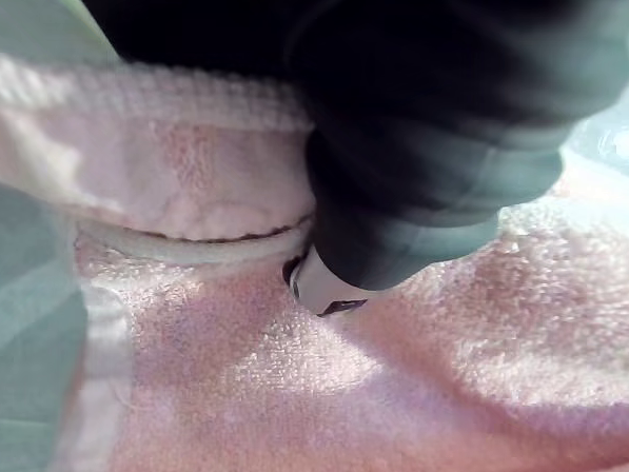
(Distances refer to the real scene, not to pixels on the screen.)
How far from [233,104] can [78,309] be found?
13.0cm

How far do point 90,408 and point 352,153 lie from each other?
17.5 cm

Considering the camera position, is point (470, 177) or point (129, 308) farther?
point (129, 308)

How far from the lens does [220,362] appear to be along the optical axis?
132 mm

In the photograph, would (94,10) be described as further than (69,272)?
No

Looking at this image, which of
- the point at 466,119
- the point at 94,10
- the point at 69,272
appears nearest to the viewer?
the point at 466,119

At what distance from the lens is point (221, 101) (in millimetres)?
107

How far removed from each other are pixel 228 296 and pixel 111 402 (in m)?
0.072

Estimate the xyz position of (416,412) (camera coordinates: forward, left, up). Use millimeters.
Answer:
(119, -39, -68)

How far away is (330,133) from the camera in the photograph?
0.075 metres

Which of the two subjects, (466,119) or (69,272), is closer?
(466,119)

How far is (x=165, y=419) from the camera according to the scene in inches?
5.07

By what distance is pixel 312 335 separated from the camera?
0.132 m

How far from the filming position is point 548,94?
6.0cm

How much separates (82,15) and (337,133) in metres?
0.098

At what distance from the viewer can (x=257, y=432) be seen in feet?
0.399

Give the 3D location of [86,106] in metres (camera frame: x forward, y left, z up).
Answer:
(0.113, 0.077, 0.044)

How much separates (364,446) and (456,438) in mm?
34

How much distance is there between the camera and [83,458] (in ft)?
0.467

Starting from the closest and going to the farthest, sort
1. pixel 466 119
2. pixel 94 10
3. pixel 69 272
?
pixel 466 119 < pixel 94 10 < pixel 69 272

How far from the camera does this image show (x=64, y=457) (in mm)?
159

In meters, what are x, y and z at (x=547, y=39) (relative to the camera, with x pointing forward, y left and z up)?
(0.053, -0.039, 0.033)
